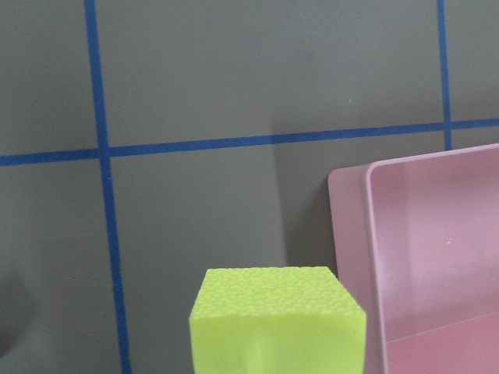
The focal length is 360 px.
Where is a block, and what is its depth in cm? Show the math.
Pixel: (260, 319)
Edge pixels: (189, 320), (366, 320)
Apparent size = 366 - 189 = 177 px
Physical size ≈ 4.6 cm
Distance from the camera = focal length * physical size / apparent size = 360 * 4.6 / 177 = 9.4 cm
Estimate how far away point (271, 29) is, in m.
0.392
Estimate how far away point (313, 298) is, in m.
0.103
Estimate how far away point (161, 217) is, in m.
0.380
